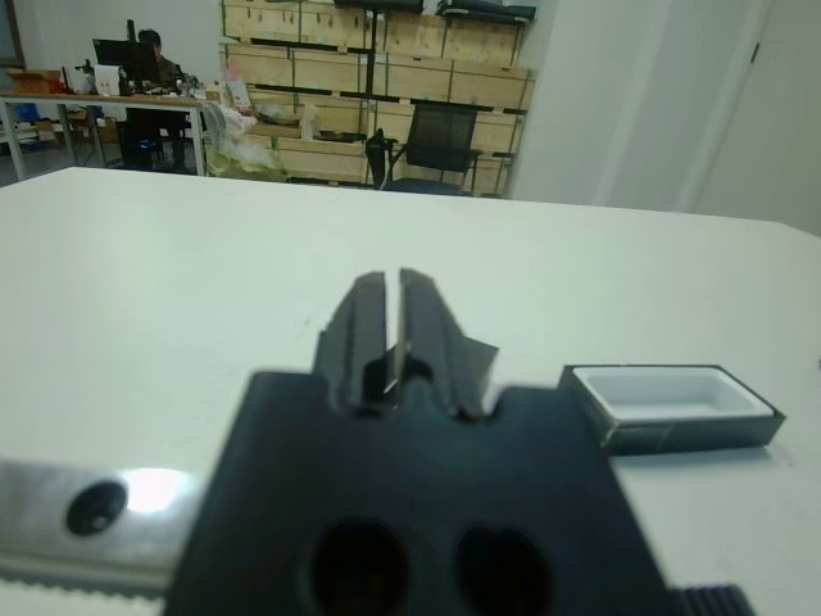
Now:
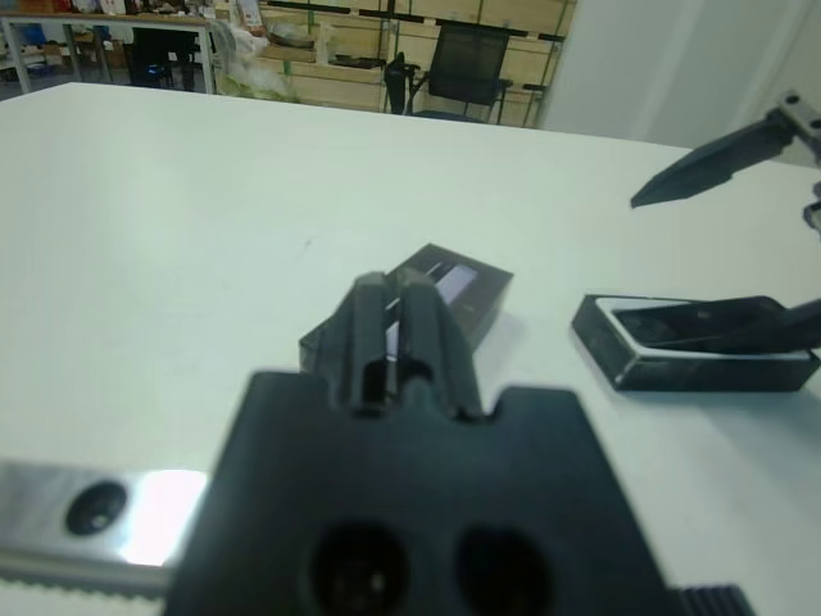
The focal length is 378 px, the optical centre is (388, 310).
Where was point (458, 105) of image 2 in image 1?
[434, 173]
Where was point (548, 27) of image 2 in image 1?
[511, 102]
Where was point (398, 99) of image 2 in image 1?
[379, 168]
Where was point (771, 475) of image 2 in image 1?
[748, 530]
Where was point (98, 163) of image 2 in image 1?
[103, 249]
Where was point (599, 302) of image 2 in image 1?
[577, 371]
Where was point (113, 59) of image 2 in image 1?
[105, 135]
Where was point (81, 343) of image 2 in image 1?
[96, 434]
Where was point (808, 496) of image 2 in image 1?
[784, 547]
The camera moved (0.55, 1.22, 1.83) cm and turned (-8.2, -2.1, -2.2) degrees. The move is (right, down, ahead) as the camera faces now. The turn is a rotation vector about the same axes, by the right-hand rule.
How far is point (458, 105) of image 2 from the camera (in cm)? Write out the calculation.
Match in image 1: (434, 173)
Lens distortion: small
Without the rotation = (434, 173) rotated by (8.2, 2.1, 2.2) degrees = (458, 109)
Parallax in y = 109 − 105 = 4 px, too small to triangulate
Estimated depth ≈ 243.4 cm
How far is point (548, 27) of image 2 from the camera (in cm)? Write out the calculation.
Match in image 1: (511, 102)
Lens distortion: small
Without the rotation = (511, 102) rotated by (8.2, 2.1, 2.2) degrees = (549, 27)
Parallax in x = 549 − 548 = 1 px, too small to triangulate
Estimated depth ≈ 241.9 cm
